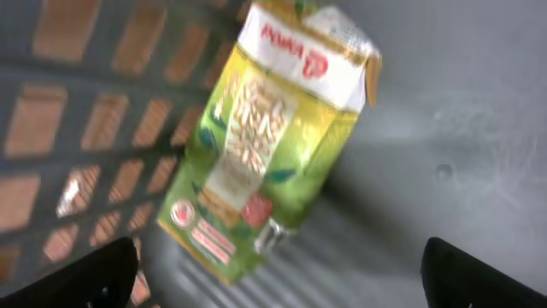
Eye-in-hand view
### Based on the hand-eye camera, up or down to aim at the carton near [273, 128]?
Direction: up.

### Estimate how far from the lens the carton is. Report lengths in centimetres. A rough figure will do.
That's 12 cm.

